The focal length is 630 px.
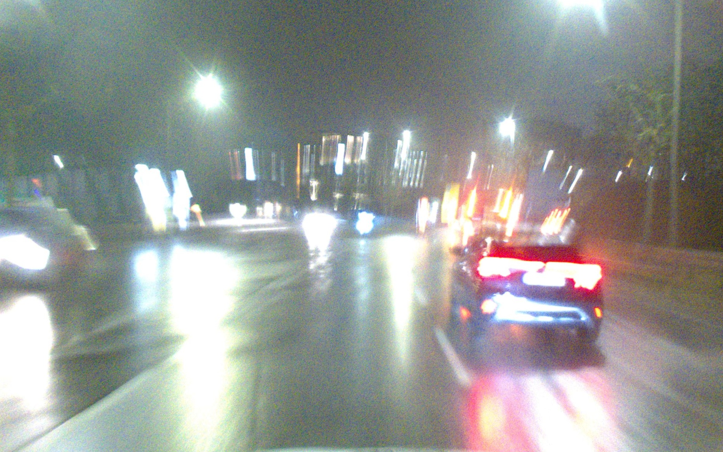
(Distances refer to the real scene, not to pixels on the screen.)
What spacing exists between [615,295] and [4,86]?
65.4 feet

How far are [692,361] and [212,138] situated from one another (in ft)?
139

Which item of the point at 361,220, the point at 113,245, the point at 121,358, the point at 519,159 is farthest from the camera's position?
the point at 361,220

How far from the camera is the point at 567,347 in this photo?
297 inches

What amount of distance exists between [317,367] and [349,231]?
49.5m

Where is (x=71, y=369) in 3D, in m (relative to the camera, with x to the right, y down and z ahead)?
(-3.00, 1.41, 6.49)

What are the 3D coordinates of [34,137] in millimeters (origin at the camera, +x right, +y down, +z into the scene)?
(-12386, -3207, 23741)

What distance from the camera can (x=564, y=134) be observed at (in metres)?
31.8

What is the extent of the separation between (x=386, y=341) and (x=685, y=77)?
15311 mm

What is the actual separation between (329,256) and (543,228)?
1933 inches

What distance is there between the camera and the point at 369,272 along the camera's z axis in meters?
55.9

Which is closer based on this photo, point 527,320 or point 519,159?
point 527,320

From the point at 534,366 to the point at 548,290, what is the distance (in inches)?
34.9

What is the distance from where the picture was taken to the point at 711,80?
1887 centimetres

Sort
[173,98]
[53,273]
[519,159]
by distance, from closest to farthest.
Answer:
[53,273] → [173,98] → [519,159]

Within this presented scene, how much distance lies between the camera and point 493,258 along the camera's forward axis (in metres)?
7.71

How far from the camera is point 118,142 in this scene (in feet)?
107

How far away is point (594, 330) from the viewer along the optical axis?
292 inches

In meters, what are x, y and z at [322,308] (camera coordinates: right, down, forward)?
(-0.71, 1.45, 11.59)

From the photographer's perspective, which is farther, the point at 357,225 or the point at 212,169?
the point at 357,225

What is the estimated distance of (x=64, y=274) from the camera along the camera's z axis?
1431cm

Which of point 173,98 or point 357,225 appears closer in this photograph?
point 173,98

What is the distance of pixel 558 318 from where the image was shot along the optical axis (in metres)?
7.35
